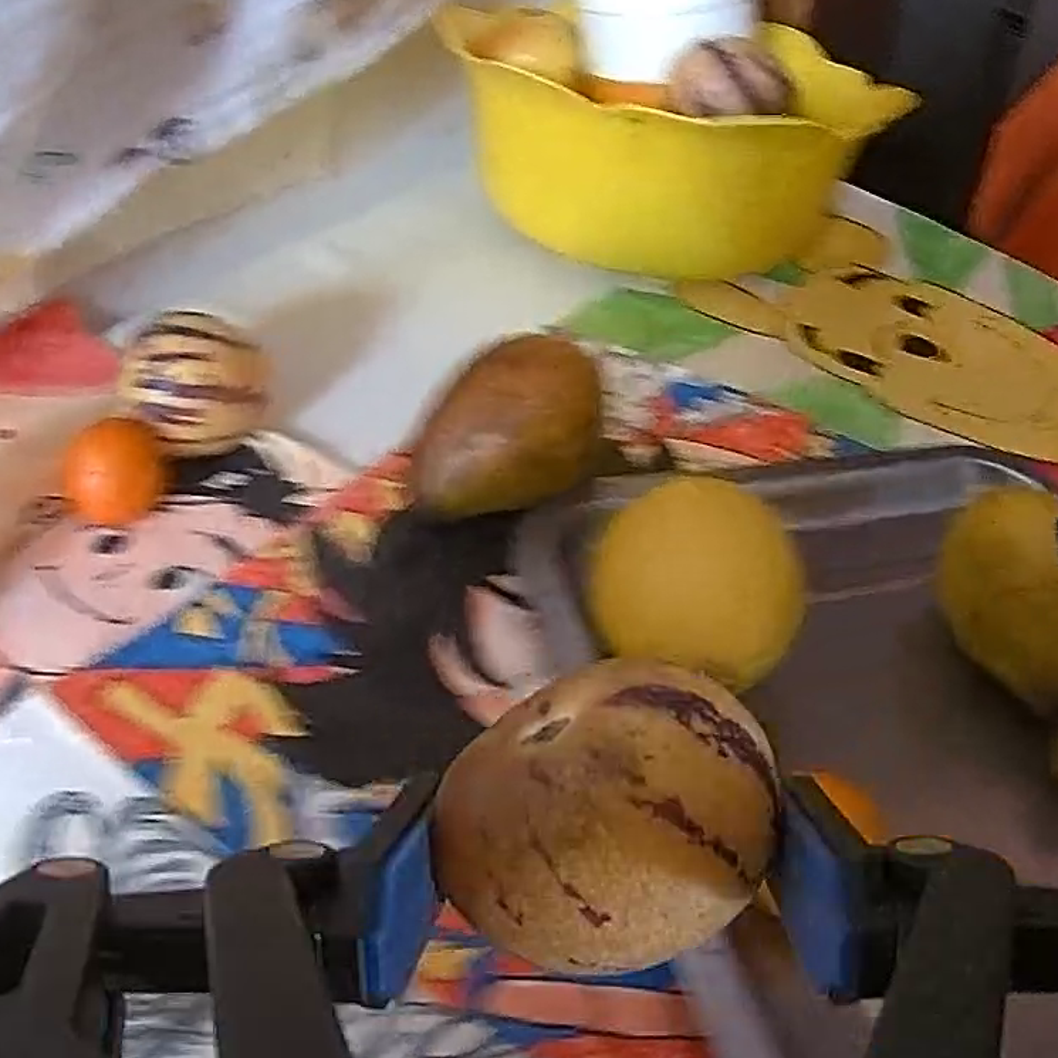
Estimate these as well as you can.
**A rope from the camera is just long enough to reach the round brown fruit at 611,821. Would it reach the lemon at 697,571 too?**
no

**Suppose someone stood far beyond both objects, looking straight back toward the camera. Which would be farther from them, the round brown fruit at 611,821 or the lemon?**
the round brown fruit

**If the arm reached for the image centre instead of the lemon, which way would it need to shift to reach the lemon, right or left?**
right

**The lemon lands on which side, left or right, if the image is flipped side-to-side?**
left

